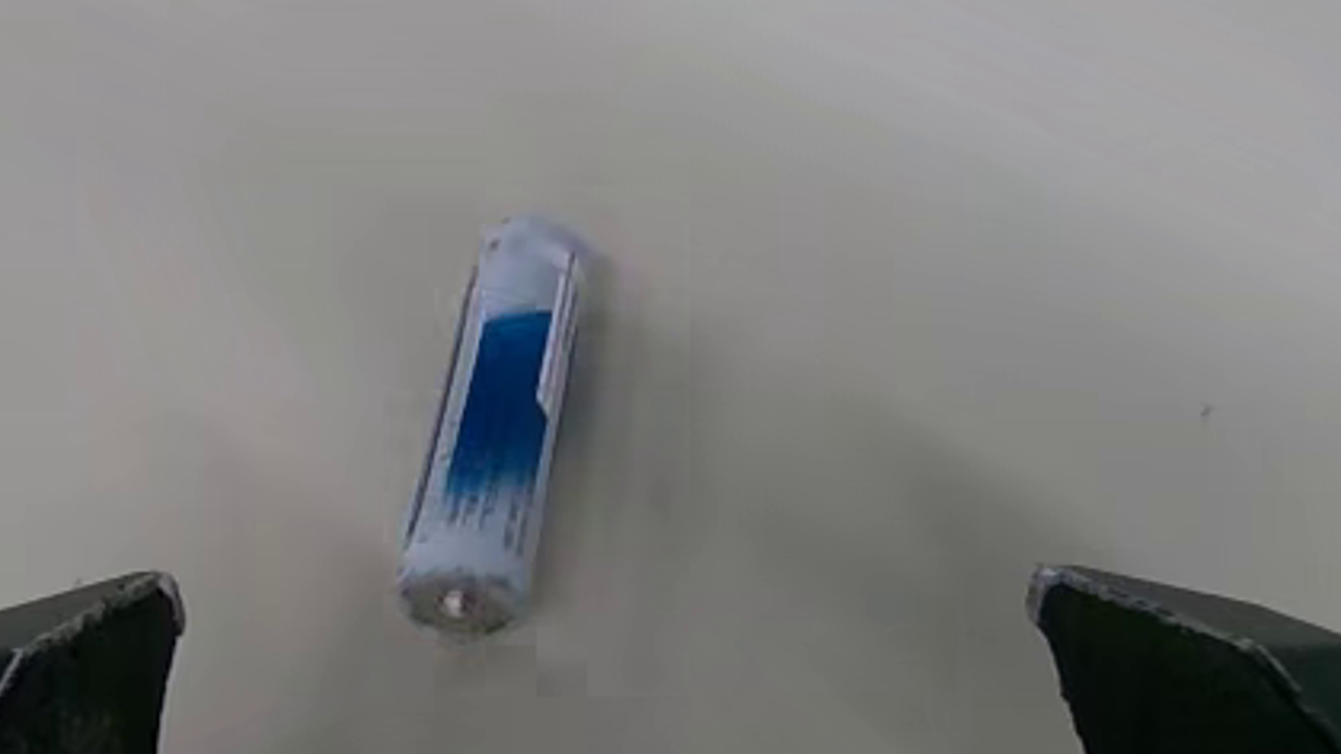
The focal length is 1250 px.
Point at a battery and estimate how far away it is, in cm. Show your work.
Position in the image: (474, 525)
Endpoints: (437, 413), (553, 436)
Size in the image = sqrt((553 - 437)^2 + (436 - 413)^2) = 118 px
True size: about 1.2 cm
Distance = focal length * true size / size in the image = 1250 * 1.2 / 118 = 12.7 cm
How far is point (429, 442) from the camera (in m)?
0.138
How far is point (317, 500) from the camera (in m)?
0.134
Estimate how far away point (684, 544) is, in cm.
13.1
